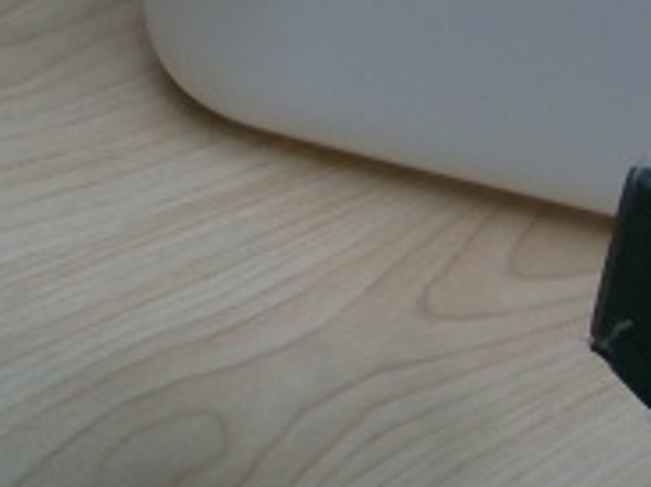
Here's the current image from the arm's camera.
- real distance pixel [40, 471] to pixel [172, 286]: 4.5cm
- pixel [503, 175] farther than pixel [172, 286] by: 3.1cm
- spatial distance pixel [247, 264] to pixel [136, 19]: 8.3cm
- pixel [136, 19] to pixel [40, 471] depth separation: 7.8cm
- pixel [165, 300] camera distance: 15.1cm
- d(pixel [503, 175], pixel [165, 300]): 8.3cm
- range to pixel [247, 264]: 16.4cm
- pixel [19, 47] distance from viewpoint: 18.0cm
